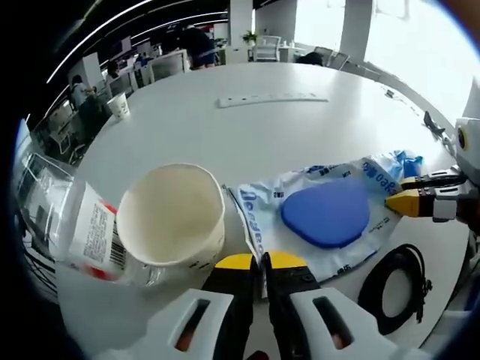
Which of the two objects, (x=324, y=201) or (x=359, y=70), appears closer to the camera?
(x=324, y=201)

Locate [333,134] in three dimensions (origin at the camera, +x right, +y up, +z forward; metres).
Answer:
(0.145, 0.093, 0.257)

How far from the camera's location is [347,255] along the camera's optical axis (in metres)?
0.123

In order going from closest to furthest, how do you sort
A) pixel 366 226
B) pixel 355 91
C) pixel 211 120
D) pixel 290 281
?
pixel 290 281, pixel 366 226, pixel 211 120, pixel 355 91

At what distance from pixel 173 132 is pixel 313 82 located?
1.629 ft

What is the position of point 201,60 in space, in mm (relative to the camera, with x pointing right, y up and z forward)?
(-735, 1743, 1620)

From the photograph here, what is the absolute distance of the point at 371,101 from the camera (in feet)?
1.397

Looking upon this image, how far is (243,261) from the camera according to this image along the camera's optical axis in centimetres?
9.3

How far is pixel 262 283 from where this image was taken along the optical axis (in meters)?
0.112

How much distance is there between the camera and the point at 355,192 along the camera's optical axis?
0.532ft

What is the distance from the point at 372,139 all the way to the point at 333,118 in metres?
0.099

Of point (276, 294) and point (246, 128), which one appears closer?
point (276, 294)

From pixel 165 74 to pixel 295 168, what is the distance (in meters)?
1.852

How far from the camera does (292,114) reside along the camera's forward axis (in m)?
0.294

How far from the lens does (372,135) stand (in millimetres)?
266

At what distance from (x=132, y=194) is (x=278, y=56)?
3322mm

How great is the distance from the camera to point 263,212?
0.149 m
